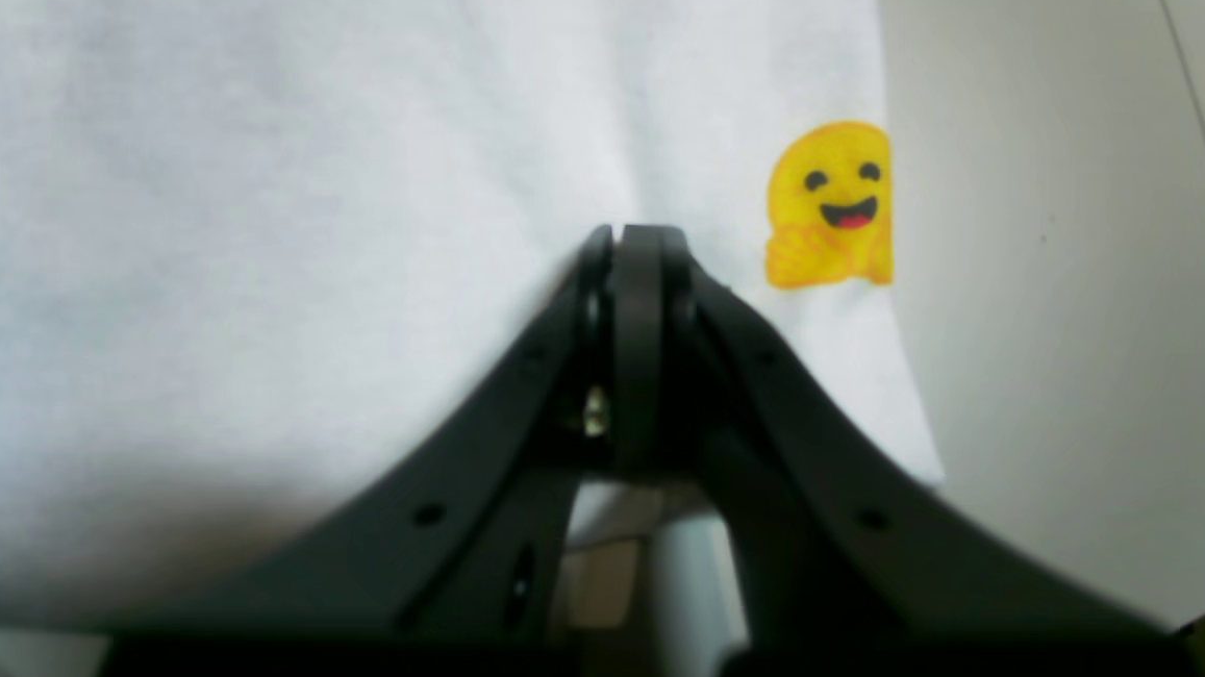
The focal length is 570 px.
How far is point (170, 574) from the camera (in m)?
0.102
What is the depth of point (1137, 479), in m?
0.145
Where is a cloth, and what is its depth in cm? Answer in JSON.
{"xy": [295, 149], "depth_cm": 11.4}
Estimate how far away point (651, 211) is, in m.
0.130
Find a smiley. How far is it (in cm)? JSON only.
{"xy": [832, 204], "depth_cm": 13.5}
